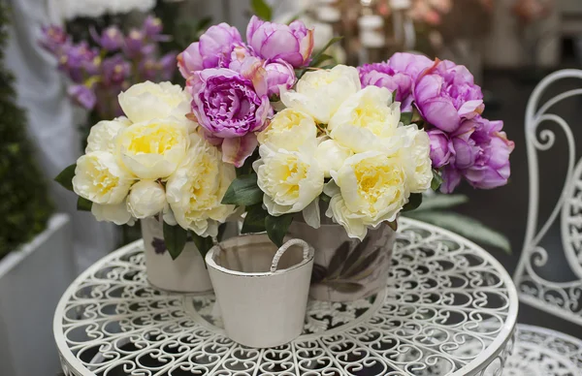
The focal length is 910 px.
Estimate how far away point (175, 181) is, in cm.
109.3
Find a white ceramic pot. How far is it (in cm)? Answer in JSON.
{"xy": [261, 288], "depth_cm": 107.9}
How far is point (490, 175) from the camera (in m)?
1.13
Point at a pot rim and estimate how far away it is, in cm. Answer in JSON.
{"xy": [253, 274], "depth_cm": 107.5}
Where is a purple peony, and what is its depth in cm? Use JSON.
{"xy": [231, 107], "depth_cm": 105.9}
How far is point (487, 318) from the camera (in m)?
1.20
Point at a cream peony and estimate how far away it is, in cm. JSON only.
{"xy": [200, 189], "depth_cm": 111.7}
